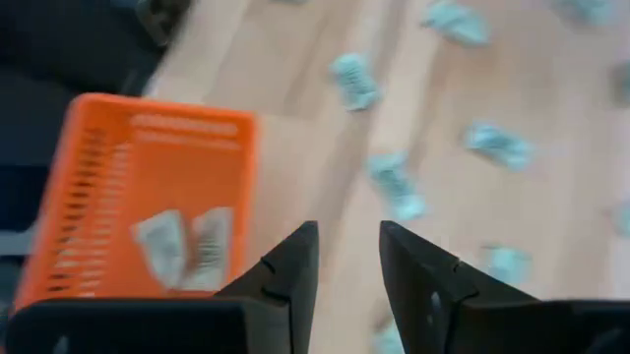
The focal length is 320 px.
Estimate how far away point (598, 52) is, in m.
0.312
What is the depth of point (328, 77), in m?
0.272
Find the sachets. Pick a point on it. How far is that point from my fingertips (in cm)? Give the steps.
Where the fingertips would meet: at (348, 234), depth ≈ 10.9 cm
Sachets: at (394, 187), depth ≈ 25.6 cm
Ahead = object depth - fingertip depth = 25.6 - 10.9 = 14.7 cm
Right of the fingertips ≈ 5.1 cm
Down from the fingertips ≈ -1.3 cm
Straight-line distance = √(ahead² + right² + down²) = √(14.7² + 5.1² + (-1.3)²) = 15.6 cm
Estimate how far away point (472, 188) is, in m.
0.266
